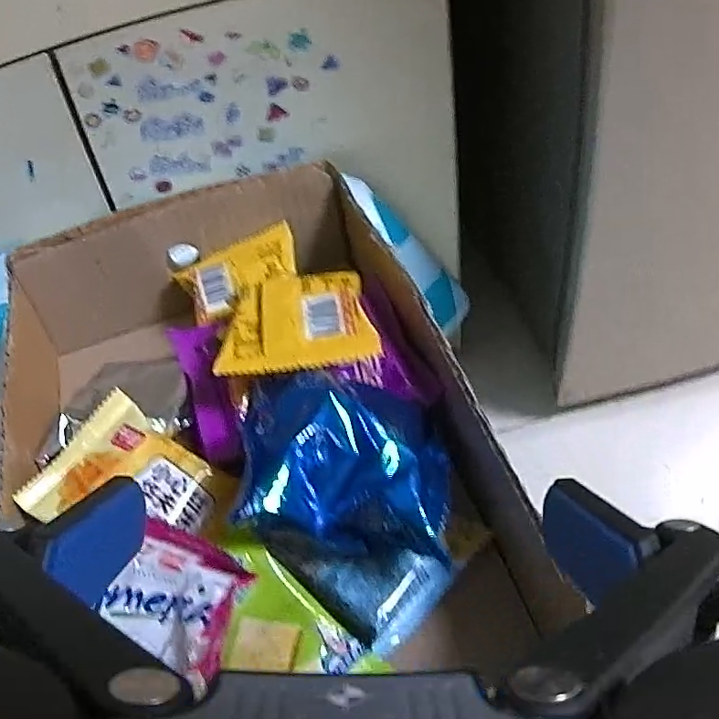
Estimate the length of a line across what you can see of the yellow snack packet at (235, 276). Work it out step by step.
True size ≈ 6.1 cm
Endpoints: (192, 299), (293, 248)
Apparent size = √((293 - 192)² + (299 - 248)²) = 113 px
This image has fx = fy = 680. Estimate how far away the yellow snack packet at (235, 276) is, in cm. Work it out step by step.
Depth = focal length · true size / apparent size = 680 · 6.1 / 113 = 36.7 cm
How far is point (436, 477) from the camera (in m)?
0.261
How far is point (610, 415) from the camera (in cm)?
65.8
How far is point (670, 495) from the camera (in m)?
0.595
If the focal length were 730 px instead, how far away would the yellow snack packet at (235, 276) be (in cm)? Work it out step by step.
Depth = focal length · true size / apparent size = 730 · 6.1 / 113 = 39.4 cm
